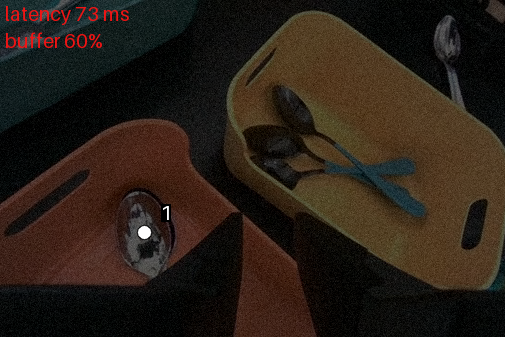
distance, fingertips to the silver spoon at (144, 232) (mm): 113
